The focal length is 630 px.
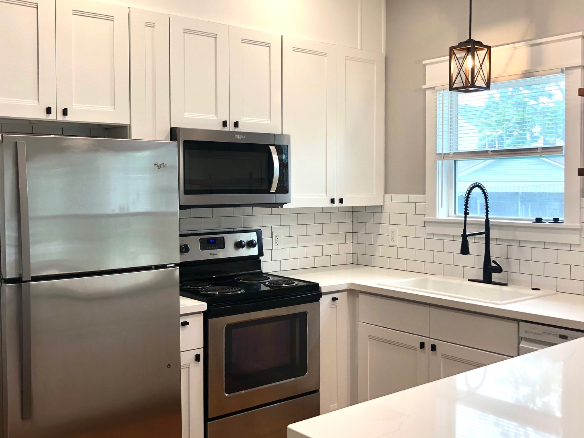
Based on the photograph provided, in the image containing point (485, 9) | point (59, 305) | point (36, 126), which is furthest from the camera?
point (485, 9)

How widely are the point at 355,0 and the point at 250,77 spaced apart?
3.41 ft

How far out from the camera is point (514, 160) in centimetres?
356

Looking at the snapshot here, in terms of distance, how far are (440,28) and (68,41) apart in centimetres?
220

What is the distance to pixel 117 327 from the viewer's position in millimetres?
2651

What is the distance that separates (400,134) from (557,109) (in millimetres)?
1056

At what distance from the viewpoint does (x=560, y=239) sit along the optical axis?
3280 mm

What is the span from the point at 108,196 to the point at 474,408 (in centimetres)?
171

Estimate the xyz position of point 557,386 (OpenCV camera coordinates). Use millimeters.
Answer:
(686, 432, 1648)

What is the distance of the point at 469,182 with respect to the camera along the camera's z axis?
3.82m

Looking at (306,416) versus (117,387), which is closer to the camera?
(117,387)

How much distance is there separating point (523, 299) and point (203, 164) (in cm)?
171

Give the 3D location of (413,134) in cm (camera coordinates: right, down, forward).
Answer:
(78, -54, 404)

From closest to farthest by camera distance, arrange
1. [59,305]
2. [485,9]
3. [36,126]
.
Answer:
[59,305] < [36,126] < [485,9]

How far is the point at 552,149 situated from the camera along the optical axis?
3.32 m

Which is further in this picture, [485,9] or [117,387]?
[485,9]

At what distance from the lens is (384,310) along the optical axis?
3.49 metres

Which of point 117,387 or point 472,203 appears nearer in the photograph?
point 117,387

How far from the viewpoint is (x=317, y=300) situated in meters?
3.48

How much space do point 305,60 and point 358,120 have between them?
553mm

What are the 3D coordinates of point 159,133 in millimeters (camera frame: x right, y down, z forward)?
(-652, -419, 3099)

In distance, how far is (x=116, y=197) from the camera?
262 cm

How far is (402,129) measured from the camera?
411 cm
